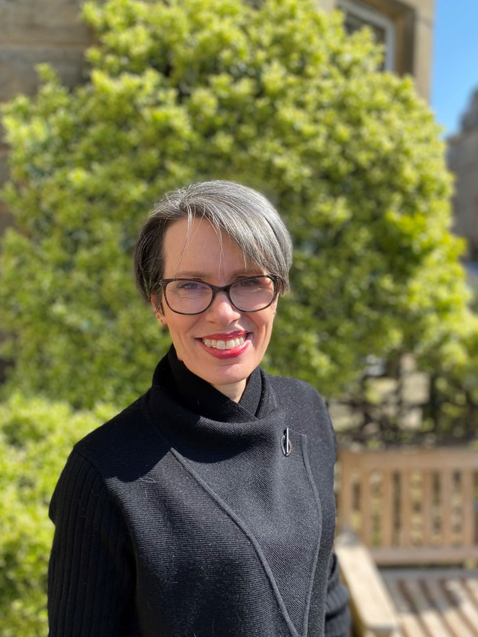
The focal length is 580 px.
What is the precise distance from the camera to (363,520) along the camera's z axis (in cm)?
352

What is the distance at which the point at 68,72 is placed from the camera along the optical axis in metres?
3.55

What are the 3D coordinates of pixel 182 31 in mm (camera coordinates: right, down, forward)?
(-289, -1476, 3031)

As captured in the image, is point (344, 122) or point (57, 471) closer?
point (57, 471)

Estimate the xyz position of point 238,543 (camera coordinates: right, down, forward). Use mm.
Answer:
(-1, 415, 1059)

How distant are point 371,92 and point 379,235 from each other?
2.64 feet

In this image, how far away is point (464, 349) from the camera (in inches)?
143

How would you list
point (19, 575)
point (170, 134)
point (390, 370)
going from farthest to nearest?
point (390, 370) → point (170, 134) → point (19, 575)

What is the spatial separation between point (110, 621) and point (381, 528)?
2.83 m

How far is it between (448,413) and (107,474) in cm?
346

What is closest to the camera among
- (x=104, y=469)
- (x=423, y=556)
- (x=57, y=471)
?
(x=104, y=469)

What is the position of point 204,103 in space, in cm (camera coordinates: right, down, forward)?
(-17, -108, 294)

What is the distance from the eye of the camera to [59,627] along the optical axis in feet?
3.54

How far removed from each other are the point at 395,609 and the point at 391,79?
3.02 metres

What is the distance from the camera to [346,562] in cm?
294

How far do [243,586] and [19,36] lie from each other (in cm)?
356

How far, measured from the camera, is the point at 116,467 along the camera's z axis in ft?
3.52

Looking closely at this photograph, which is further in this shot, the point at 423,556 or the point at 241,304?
the point at 423,556

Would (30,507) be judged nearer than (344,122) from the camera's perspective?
Yes

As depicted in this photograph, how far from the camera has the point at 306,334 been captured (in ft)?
9.79

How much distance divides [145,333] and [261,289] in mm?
1866

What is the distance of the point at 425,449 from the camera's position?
3561 mm

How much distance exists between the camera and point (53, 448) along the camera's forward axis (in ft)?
7.66
